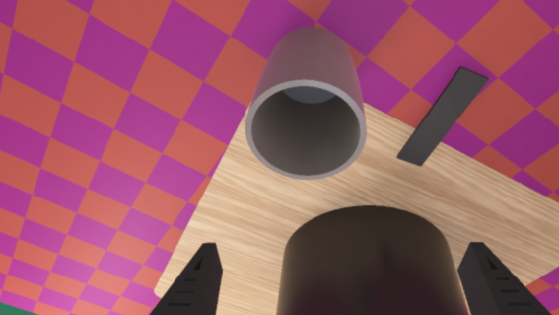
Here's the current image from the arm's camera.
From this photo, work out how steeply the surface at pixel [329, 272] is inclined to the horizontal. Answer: Around 90°
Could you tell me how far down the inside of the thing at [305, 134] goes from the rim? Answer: Around 9.1 centimeters
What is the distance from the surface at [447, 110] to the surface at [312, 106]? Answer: Around 12.0 centimeters
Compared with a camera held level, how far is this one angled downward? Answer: Around 51°
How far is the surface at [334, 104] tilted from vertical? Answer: Around 6°
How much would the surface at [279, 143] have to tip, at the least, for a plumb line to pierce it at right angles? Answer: Around 89°
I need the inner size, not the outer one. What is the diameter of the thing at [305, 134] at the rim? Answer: Around 7.1 centimeters
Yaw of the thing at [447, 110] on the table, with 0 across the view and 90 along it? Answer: Around 71°
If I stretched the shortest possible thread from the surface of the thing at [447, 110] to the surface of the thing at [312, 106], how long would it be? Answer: Around 7.8 centimeters
